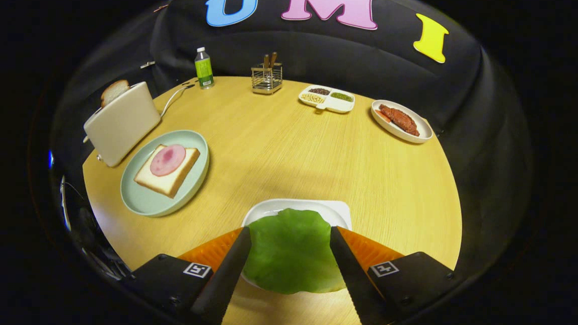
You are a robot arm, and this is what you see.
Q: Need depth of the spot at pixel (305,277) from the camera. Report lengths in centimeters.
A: about 10.8 cm
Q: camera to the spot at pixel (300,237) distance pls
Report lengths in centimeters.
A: about 14.1 cm
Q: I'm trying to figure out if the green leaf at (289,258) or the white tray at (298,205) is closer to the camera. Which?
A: the green leaf
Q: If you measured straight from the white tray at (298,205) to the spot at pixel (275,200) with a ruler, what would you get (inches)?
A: about 1.2 in
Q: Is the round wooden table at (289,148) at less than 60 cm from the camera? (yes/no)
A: yes
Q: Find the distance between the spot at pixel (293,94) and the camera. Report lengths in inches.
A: about 18.6 in
